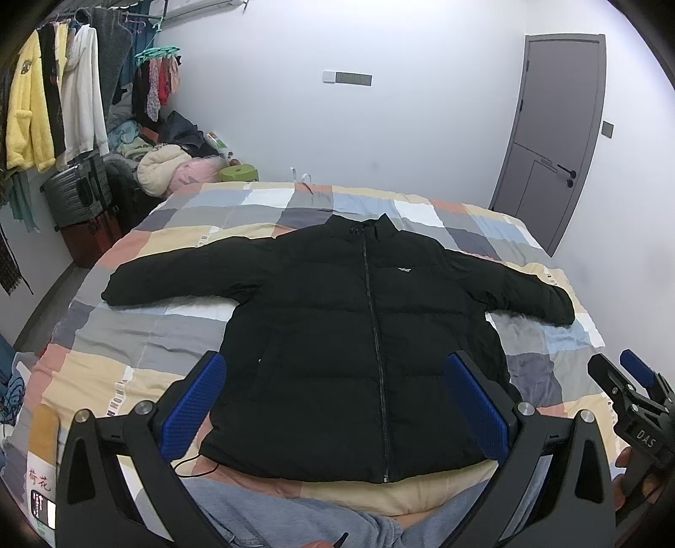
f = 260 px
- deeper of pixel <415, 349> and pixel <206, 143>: pixel <206, 143>
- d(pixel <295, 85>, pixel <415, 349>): 1810 millimetres
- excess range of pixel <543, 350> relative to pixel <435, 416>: 145 millimetres
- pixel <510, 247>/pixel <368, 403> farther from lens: pixel <510, 247>
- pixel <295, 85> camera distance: 1415 millimetres
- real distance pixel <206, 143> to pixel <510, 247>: 1999 millimetres
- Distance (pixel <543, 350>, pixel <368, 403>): 489 millimetres
